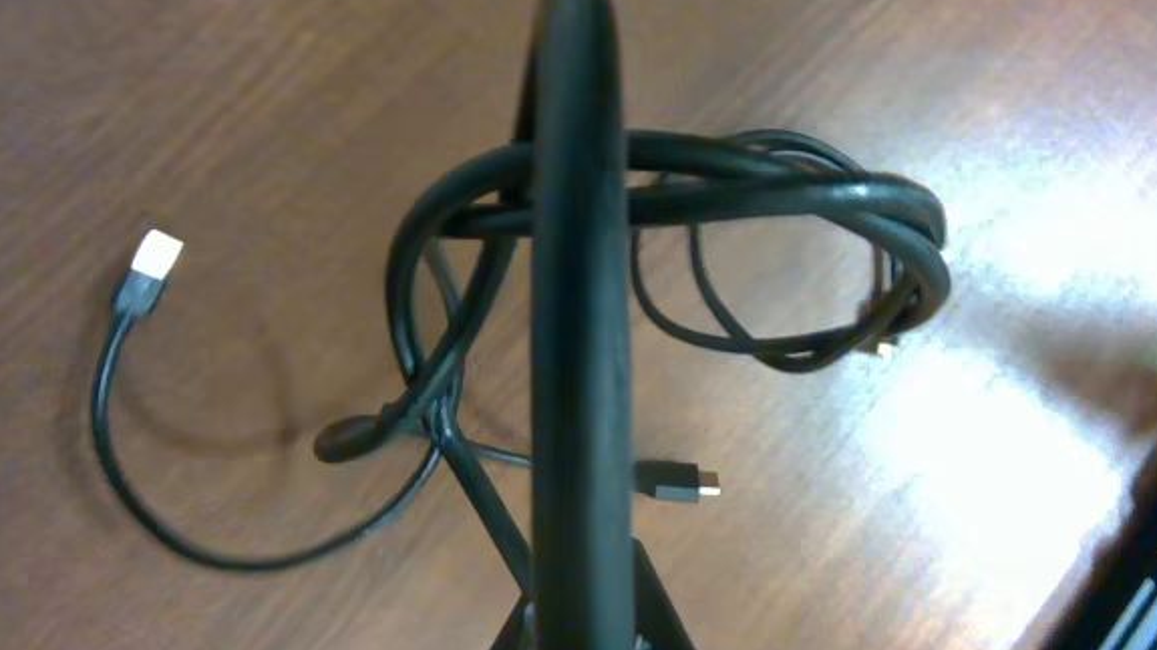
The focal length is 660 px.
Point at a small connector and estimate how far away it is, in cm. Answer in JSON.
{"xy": [139, 290], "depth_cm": 26.1}
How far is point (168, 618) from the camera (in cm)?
27.1
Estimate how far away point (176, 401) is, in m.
0.27
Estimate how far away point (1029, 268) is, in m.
0.37
